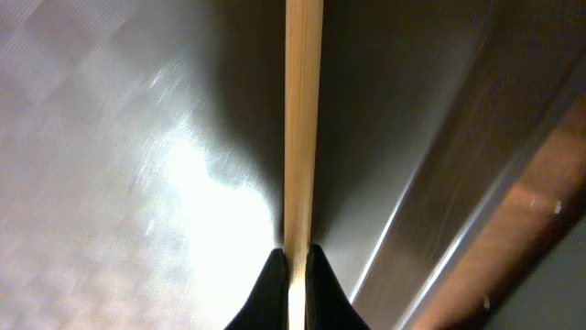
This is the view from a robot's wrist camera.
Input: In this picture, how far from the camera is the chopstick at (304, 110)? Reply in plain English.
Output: In camera coordinates, the chopstick at (304, 110) has a depth of 0.075 m.
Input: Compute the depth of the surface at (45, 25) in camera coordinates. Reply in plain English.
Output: The surface at (45, 25) appears at a camera distance of 0.067 m.
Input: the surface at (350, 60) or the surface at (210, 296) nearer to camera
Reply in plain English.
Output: Between the surface at (350, 60) and the surface at (210, 296), the one closer to the camera is the surface at (350, 60).
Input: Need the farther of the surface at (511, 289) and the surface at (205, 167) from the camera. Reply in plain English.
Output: In this photo, of the surface at (511, 289) and the surface at (205, 167), the more distant one is the surface at (511, 289).
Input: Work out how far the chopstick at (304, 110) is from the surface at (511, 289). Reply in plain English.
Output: Taking depth into account, the chopstick at (304, 110) and the surface at (511, 289) are 0.110 m apart.
